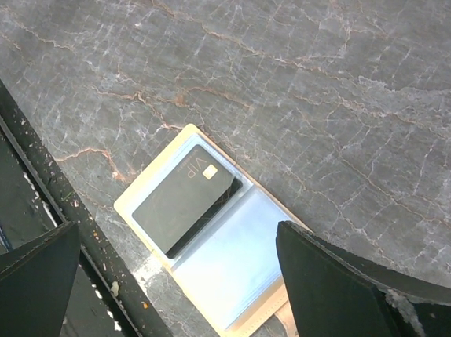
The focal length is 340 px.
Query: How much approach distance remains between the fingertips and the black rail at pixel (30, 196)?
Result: 13.8 centimetres
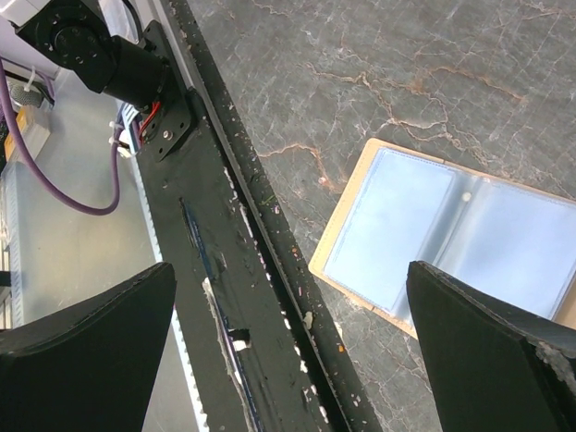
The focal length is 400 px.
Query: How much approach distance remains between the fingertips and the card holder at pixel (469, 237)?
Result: 5.4 centimetres
